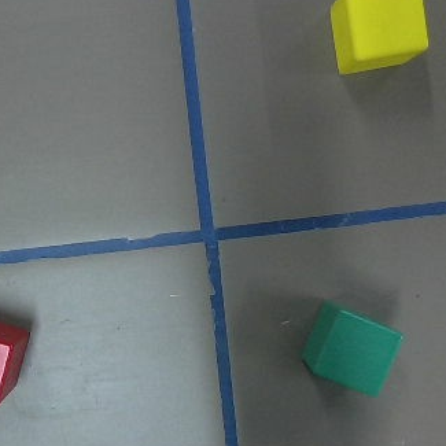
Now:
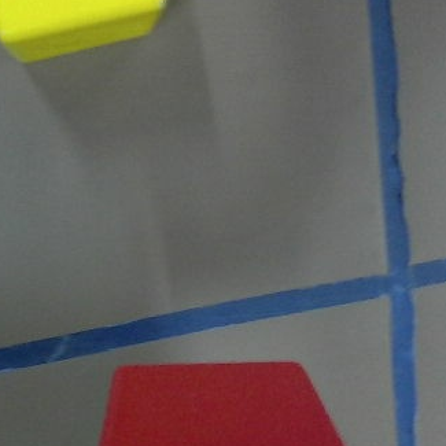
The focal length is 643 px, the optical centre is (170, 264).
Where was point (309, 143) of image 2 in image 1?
out of view
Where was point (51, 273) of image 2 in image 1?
[346, 179]
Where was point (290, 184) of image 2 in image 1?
out of view
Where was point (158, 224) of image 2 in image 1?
[402, 157]
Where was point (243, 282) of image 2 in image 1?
[443, 191]
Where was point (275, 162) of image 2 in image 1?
out of view
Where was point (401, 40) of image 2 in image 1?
out of view
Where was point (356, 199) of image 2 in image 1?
out of view
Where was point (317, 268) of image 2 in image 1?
out of view
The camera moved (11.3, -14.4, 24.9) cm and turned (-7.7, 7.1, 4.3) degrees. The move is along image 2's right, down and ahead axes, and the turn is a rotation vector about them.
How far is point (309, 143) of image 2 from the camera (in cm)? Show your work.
In image 1: out of view, so can't triangulate
Estimated depth ≈ 24.4 cm
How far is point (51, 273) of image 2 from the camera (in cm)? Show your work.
In image 1: (346, 179)
Lens distortion: small
Without the rotation = (346, 179) rotated by (7.7, -7.1, -4.3) degrees = (256, 82)
Parallax in x = 256 - 51 = 205 px
Pixels from centre = 256 - 170 = 86 px
Depth = (focal length · move right - pixels from centre · move ahead) / parallax = (643 · 11.3 - 86 · 24.9) / 205 = (7265.9 - 2141.4) / 205 = 5124.5 / 205 = 25.0 cm
